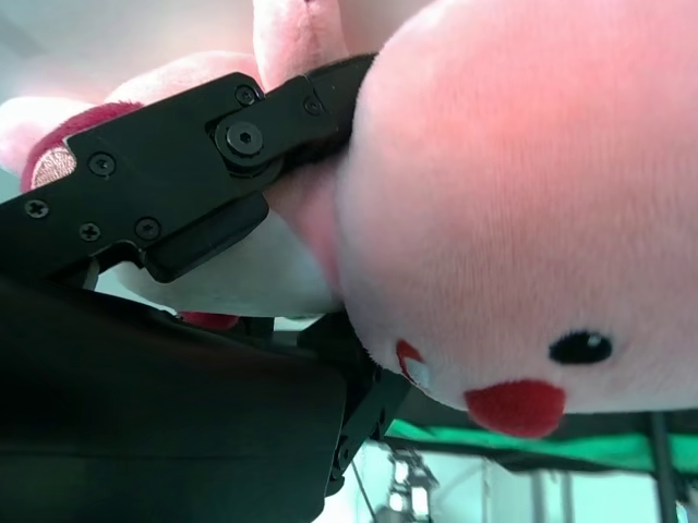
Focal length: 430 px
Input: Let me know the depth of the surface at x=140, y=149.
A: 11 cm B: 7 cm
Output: B
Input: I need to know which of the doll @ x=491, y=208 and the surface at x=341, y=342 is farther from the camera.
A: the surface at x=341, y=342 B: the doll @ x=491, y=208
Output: A
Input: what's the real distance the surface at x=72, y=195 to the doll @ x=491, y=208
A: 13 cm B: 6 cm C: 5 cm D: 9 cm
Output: B
